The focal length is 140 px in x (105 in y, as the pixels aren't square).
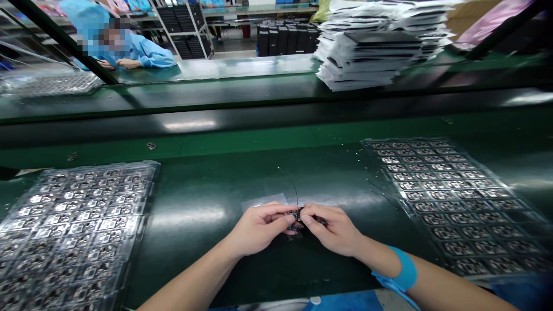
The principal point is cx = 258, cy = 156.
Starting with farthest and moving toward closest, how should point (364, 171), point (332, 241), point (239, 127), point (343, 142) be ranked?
point (239, 127), point (343, 142), point (364, 171), point (332, 241)

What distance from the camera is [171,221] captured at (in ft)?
1.01

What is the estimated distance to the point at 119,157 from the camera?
0.42m

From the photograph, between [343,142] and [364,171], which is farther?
[343,142]

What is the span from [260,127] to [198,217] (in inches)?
16.15

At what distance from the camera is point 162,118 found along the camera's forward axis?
0.55m

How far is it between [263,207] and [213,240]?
16.2 centimetres

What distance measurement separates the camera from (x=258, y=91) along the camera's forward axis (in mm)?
706

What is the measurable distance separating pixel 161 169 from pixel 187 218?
0.667 ft

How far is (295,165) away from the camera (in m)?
0.39

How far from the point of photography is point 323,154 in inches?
16.03

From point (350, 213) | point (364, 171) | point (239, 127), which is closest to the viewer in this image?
point (350, 213)

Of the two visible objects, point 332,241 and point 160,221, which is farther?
point 160,221

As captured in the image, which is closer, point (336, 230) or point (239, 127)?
point (336, 230)

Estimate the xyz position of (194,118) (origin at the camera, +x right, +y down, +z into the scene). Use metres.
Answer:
(-0.255, -0.201, 0.549)

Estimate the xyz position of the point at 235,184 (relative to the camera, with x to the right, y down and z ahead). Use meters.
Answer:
(-0.060, 0.097, 0.357)

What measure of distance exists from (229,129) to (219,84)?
0.45 meters

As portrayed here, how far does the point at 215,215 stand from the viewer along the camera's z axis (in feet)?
1.02

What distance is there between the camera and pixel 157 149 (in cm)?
44.6

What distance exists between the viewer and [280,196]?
0.34 meters

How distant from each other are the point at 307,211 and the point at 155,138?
54.6cm

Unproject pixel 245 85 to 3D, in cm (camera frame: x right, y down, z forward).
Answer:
(-6.9, -48.9, 71.6)

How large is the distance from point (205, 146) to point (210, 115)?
21.0 centimetres
